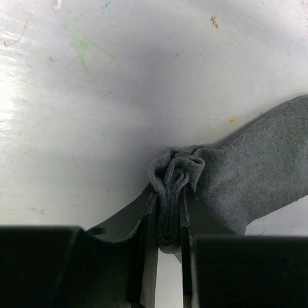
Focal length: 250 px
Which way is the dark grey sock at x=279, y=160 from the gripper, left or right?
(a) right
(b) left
a
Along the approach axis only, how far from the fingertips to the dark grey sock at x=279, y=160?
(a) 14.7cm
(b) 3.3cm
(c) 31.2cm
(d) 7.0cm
b
